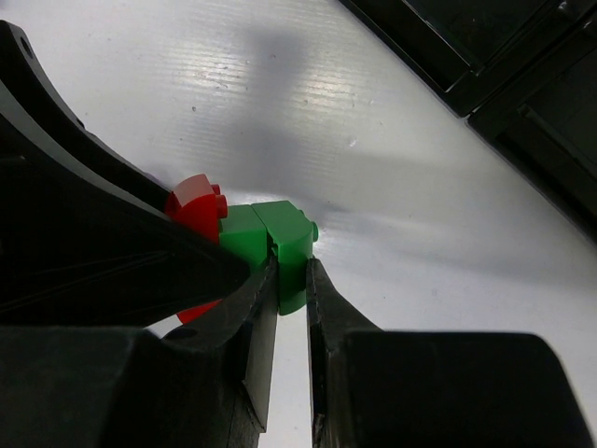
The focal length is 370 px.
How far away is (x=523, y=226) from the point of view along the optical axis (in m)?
0.211

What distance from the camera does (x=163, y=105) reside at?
0.817 ft

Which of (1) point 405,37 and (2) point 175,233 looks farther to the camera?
(1) point 405,37

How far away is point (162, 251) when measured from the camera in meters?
0.125

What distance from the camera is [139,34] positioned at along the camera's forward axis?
243mm

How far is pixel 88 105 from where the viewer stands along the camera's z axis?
26.3 centimetres

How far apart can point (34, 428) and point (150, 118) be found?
256 mm

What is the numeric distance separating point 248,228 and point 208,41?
0.152 metres

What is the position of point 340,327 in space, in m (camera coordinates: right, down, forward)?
(0.007, 0.023, 0.080)

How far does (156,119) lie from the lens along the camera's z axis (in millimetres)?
252

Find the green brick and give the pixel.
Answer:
[291, 245]

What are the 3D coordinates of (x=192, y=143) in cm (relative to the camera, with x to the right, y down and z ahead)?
(-7.7, -5.4, 25.0)

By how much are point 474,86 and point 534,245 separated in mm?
106

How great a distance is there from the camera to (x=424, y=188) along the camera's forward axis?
0.721 feet

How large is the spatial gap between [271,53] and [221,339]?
7.88 inches

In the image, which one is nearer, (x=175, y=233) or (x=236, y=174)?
(x=175, y=233)

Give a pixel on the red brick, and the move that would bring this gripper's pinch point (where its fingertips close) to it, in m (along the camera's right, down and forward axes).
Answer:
(196,210), offset (-0.036, -0.023, -0.013)

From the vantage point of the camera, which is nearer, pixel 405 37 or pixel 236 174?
pixel 405 37

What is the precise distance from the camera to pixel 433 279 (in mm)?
230
